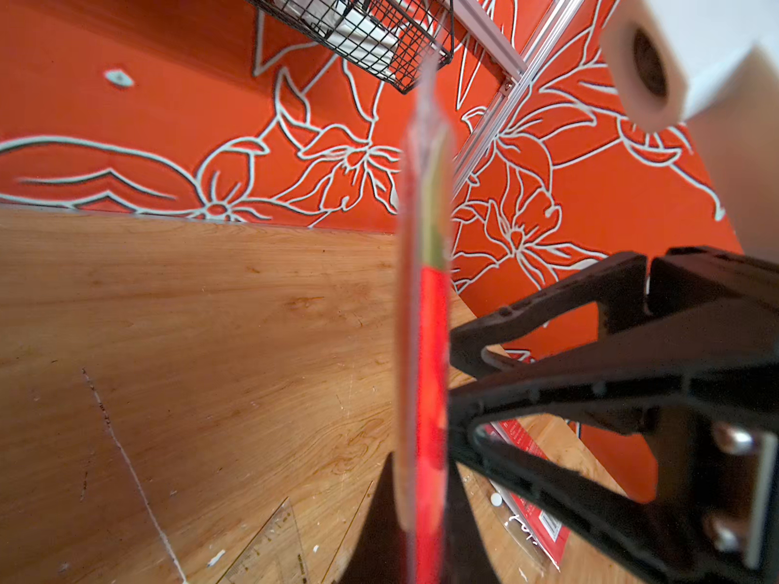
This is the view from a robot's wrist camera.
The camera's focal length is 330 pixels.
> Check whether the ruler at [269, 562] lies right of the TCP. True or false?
false
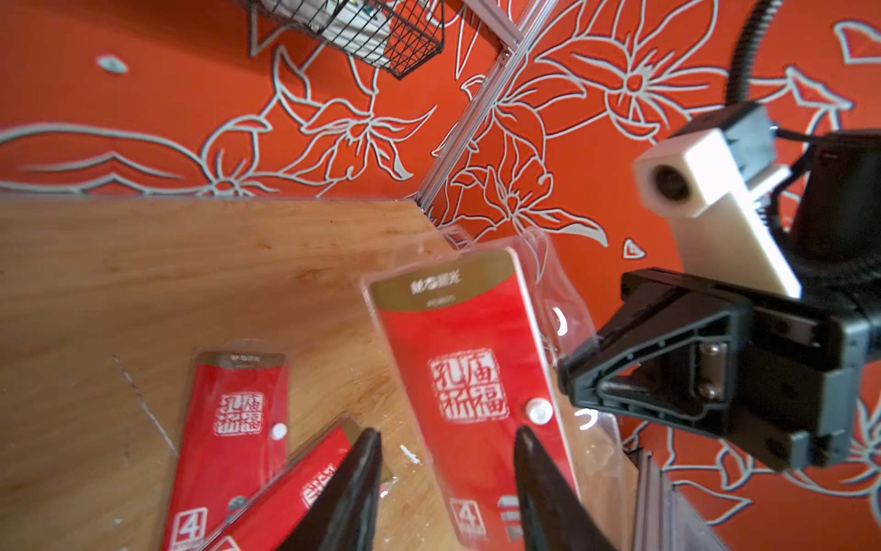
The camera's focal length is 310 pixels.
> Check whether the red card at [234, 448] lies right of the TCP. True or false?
false
